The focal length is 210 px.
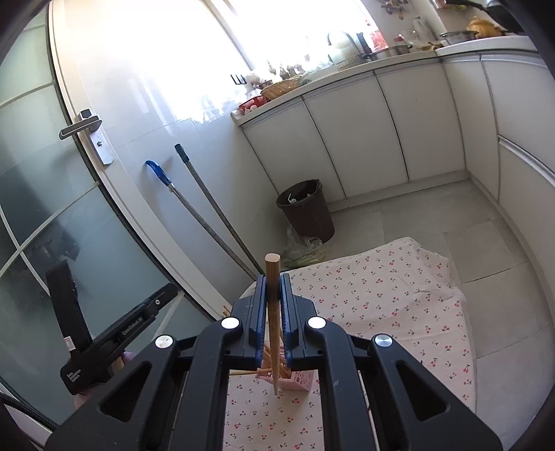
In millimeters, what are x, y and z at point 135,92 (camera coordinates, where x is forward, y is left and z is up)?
(555, 520, 515)

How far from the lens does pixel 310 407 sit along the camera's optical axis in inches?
11.91

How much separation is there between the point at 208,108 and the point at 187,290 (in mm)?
879

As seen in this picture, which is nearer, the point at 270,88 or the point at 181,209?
the point at 181,209

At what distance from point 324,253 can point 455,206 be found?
2.524 feet

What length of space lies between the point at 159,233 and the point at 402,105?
115.5cm

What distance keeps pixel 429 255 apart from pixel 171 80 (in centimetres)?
118.5

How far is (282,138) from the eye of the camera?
111.1 cm

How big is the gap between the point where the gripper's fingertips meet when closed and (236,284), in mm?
767

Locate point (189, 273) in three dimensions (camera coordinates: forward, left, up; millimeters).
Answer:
(552, 232, -123)

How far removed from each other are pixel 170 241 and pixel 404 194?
1218 mm

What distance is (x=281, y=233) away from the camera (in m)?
1.26

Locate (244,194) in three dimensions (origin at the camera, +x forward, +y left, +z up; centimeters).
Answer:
(105.2, 14.6, 17.1)

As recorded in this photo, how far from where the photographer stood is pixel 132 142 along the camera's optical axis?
1.802 feet

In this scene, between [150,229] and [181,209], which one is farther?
[181,209]

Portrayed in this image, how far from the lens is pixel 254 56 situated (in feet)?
4.42

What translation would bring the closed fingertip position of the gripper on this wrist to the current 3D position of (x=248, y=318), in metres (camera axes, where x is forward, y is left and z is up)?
(-0.045, 0.012, -0.001)

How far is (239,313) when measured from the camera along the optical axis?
89 mm

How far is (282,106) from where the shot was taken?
39.05 inches

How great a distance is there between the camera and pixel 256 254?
102.6cm

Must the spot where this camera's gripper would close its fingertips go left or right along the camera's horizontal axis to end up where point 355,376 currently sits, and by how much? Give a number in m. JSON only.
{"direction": "right", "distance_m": 0.023}

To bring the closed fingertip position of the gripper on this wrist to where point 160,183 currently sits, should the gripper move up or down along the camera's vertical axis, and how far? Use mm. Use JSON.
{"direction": "up", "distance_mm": 192}

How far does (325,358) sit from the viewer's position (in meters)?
0.06

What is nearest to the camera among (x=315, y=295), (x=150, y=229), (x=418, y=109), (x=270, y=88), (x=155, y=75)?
(x=150, y=229)

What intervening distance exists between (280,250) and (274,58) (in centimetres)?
148.1

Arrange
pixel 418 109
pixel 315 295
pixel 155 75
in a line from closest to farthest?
pixel 315 295 < pixel 155 75 < pixel 418 109

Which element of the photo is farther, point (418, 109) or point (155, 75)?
point (418, 109)
